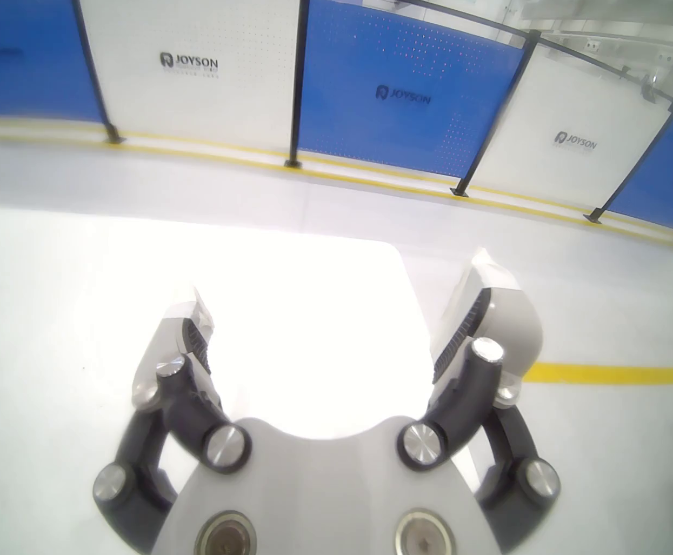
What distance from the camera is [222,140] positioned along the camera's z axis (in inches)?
77.77

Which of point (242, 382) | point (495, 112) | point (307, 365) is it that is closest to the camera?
point (242, 382)

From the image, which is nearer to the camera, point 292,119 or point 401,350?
point 401,350

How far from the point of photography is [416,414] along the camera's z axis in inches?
10.65

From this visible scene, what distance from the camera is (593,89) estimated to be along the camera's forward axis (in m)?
1.64

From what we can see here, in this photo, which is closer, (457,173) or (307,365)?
(307,365)

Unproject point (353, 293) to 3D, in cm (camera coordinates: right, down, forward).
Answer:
(2.4, 2.3, 37.9)

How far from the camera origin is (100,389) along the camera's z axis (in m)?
0.24

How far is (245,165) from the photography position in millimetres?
1966

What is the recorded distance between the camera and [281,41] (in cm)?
153.2

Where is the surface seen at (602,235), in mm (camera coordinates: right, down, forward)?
(2388, -373, 2200)

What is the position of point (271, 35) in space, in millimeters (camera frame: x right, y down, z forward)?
(-410, -1515, 1508)

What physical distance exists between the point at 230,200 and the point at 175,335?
1744 millimetres

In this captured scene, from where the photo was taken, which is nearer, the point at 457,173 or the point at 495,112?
the point at 495,112

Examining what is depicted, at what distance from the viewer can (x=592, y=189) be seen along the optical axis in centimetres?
216.6

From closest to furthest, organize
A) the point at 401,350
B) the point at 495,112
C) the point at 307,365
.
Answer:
the point at 307,365
the point at 401,350
the point at 495,112

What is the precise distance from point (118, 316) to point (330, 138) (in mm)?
1999

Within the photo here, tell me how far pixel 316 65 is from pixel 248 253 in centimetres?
181.8

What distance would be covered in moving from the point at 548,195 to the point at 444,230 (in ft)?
4.21

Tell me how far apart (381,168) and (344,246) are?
6.205ft

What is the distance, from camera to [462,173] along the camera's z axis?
2.12m

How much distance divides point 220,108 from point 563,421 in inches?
105.22

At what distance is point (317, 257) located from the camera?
42.1cm
